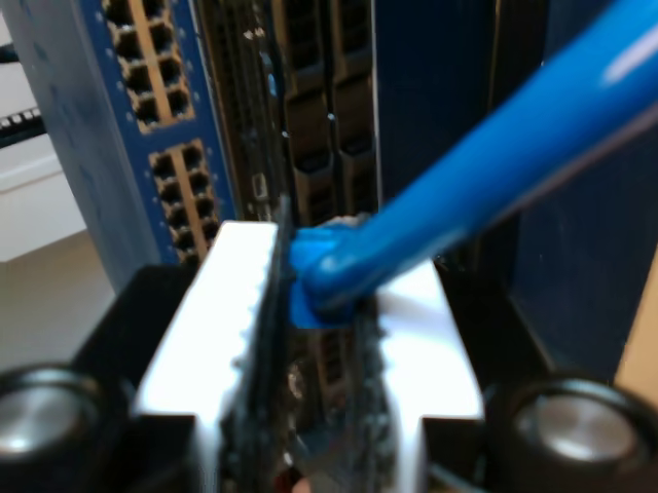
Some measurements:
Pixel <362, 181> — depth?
0.36 meters
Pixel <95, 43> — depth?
0.26 meters
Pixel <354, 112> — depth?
0.33 meters
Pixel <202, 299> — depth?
0.08 meters
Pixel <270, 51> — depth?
0.28 meters
